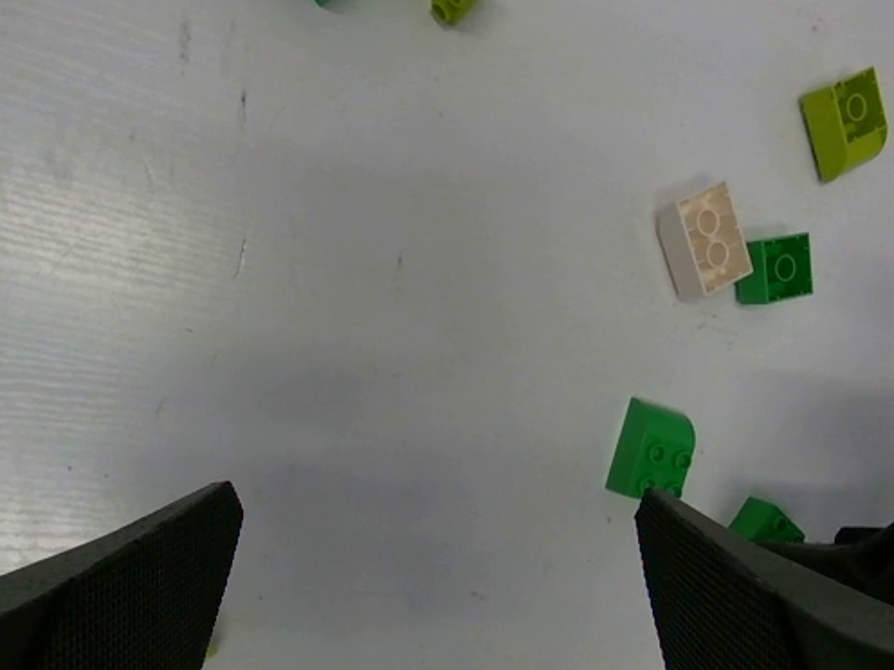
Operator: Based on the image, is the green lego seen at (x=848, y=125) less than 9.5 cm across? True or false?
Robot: True.
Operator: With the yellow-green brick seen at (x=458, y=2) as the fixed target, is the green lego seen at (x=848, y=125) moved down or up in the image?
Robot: up
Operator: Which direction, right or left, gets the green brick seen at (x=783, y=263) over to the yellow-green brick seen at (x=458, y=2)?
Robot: left
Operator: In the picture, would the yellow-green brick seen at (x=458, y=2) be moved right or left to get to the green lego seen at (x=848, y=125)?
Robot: right
